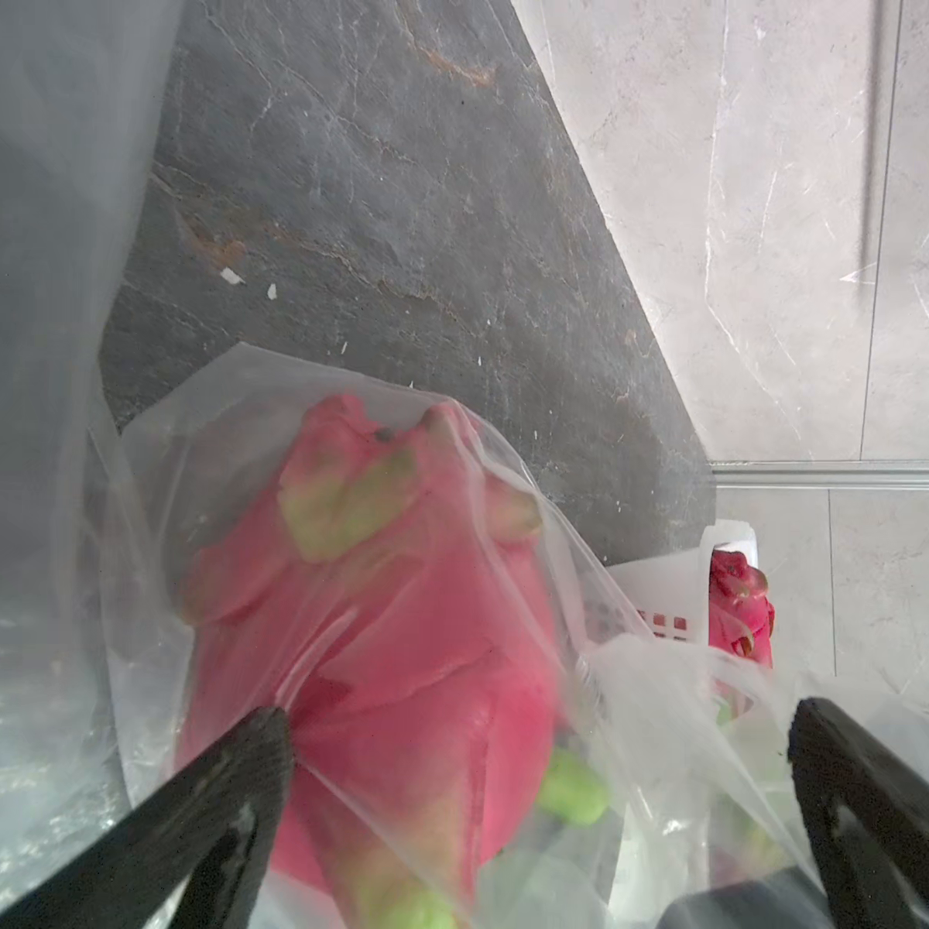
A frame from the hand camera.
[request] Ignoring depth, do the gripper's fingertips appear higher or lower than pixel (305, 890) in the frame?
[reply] higher
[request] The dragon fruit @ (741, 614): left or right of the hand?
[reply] right
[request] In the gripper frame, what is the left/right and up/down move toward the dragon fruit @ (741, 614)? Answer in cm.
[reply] right: 14.8 centimeters, down: 19.1 centimeters
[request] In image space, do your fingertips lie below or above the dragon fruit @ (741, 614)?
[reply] below
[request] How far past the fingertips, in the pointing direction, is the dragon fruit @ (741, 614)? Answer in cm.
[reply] about 22.7 centimeters
